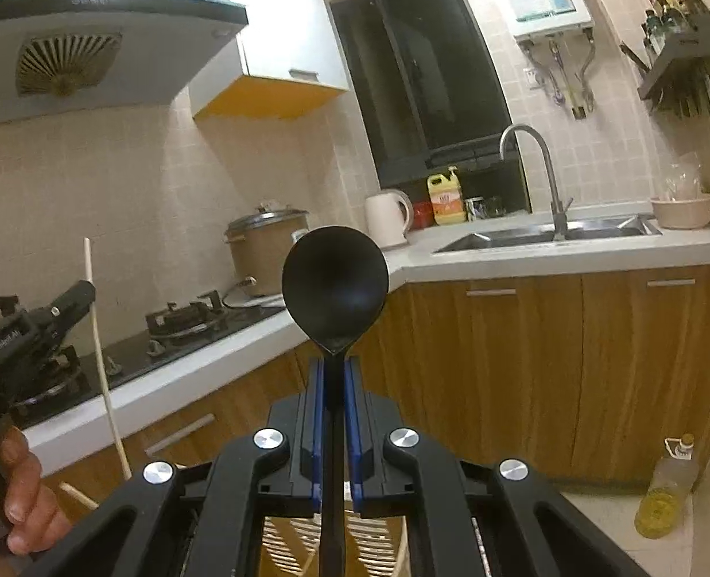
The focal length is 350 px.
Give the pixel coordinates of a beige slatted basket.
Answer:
(388, 543)

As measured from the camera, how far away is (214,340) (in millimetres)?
666

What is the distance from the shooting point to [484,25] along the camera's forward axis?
1.095 m

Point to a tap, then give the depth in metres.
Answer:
(559, 223), 1.066 metres

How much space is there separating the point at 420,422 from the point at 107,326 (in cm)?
105.0

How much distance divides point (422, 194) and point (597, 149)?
2.750 ft

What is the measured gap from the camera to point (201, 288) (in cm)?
115.9

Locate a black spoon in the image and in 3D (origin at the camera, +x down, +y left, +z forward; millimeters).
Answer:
(334, 279), at (-3, 7, 124)

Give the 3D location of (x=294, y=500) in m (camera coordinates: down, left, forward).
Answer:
(0.045, 0.012, 0.065)

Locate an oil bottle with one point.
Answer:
(666,492)

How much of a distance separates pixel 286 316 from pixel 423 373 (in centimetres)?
56.8

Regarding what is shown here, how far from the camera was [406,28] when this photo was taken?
4.438ft

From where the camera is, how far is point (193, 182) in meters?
1.135

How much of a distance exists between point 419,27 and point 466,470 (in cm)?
179.7

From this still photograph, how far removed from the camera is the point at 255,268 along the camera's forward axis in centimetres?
102.4

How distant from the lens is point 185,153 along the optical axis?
3.627 ft

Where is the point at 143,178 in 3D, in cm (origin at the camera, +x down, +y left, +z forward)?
(-36.8, 70.2, 98.6)

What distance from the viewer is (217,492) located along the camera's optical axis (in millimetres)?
60

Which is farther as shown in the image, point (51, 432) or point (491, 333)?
point (491, 333)

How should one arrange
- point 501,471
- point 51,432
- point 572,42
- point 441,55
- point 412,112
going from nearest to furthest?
point 501,471 → point 51,432 → point 572,42 → point 441,55 → point 412,112
